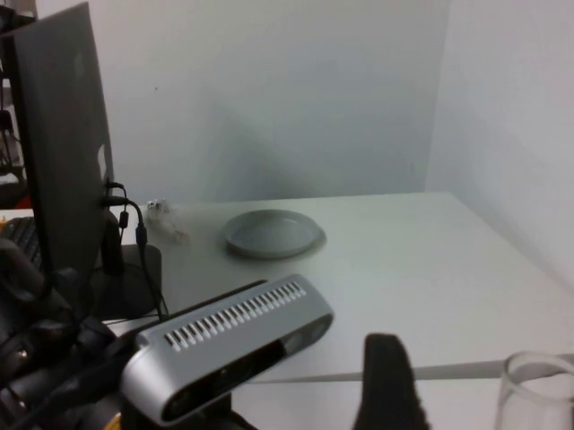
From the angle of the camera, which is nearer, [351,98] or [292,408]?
[292,408]

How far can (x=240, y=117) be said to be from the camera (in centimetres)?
109.7

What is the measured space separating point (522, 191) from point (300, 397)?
1.677 feet

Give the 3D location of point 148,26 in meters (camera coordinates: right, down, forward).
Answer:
(-0.240, -0.358, 0.999)

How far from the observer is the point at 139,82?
1.043m

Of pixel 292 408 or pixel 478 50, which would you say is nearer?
pixel 292 408

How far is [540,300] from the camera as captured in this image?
2.560 ft

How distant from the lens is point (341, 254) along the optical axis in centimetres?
89.7

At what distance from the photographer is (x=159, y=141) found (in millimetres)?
1099

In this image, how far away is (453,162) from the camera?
1081 mm

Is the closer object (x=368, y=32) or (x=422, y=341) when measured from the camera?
(x=422, y=341)

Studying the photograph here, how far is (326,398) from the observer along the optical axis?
0.612 metres

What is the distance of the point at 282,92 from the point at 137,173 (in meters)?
0.344

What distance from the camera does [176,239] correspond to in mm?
947

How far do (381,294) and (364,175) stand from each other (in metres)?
0.448

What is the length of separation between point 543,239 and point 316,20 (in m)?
0.561

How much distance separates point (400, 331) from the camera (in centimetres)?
71.1

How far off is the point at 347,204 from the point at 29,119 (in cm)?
69.6

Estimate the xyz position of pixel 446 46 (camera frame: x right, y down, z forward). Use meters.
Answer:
(0.324, -0.342, 1.063)

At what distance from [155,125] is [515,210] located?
684mm

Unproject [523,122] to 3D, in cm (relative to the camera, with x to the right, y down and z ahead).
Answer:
(37.8, -15.4, 84.8)
